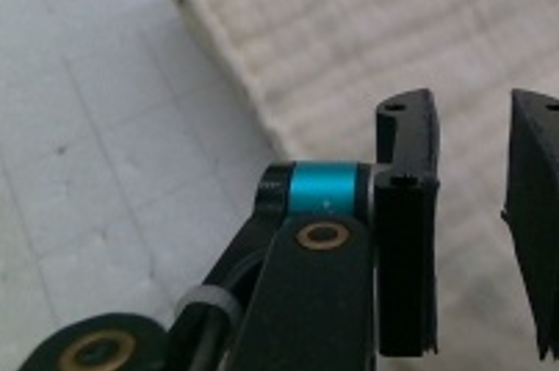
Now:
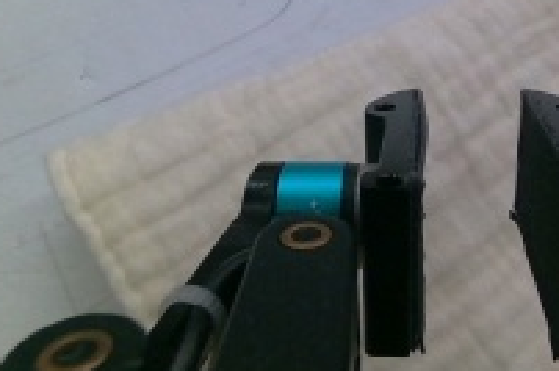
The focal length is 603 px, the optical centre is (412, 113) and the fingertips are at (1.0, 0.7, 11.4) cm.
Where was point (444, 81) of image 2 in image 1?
out of view
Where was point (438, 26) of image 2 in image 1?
out of view
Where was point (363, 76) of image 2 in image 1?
out of view
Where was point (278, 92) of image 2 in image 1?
out of view
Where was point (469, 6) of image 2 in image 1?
out of view
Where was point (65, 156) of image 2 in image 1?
out of view
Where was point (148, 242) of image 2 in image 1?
[248, 7]
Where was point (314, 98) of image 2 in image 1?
out of view
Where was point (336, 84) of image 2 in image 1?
out of view
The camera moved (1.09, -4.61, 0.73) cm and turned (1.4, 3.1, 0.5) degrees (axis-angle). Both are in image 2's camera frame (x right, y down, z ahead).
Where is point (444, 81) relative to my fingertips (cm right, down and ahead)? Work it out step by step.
In image 1: out of view, so can't triangulate
Depth ≈ 17.6 cm
Right of the camera = (x - centre x) · depth / focal length = (444 - 412) · 17.6 / 603 = 0.9 cm
Down from the camera = (y - centre y) · depth / focal length = (81 - 113) · 17.6 / 603 = -0.9 cm
From the fingertips = (right, down, depth) - fingertips = (0.9, -0.9, 17.6) - (1.0, 0.7, 11.4) = (-0.1, -1.6, 6.2) cm
Would the fingertips close on that exact spot? no
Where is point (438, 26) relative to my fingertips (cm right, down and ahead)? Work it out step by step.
In image 1: out of view, so can't triangulate
Depth ≈ 18.4 cm
Right of the camera = (x - centre x) · depth / focal length = (438 - 412) · 18.4 / 603 = 0.8 cm
Down from the camera = (y - centre y) · depth / focal length = (26 - 113) · 18.4 / 603 = -2.7 cm
From the fingertips = (right, down, depth) - fingertips = (0.8, -2.7, 18.4) - (1.0, 0.7, 11.4) = (-0.2, -3.4, 7.0) cm
Would the fingertips close on that exact spot? no
